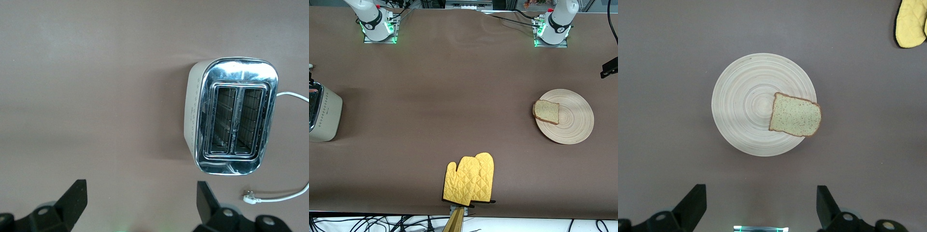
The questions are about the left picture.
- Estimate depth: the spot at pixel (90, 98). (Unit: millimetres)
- 542 millimetres
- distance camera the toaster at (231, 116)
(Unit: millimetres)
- 387 millimetres
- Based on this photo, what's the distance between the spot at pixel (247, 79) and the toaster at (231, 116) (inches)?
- 3.2 inches
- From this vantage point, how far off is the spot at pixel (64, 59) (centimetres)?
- 51.5 centimetres
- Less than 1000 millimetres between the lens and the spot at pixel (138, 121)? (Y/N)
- Y
